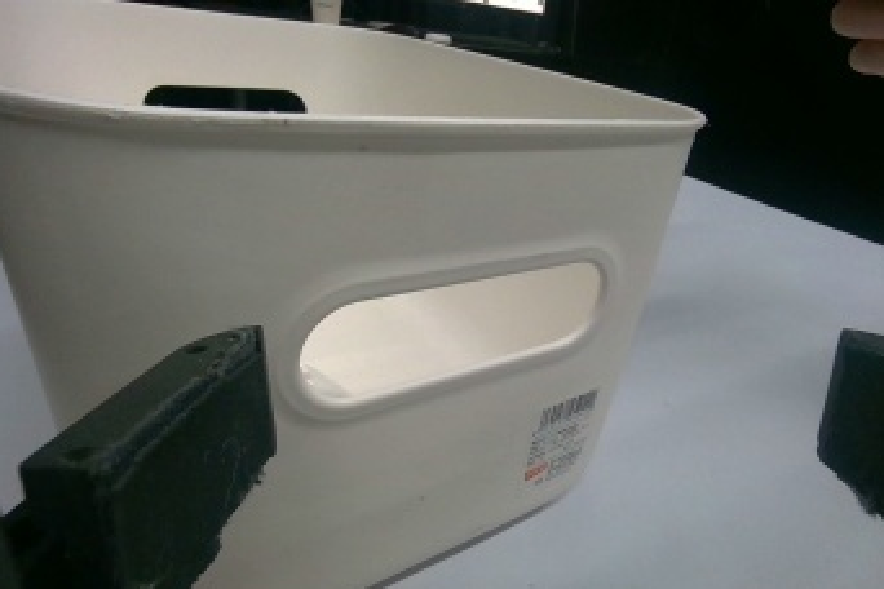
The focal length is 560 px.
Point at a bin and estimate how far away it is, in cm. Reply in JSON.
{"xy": [383, 195], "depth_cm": 11.4}
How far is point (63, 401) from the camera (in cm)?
10.3
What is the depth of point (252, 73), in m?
0.316
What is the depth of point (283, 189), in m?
0.103
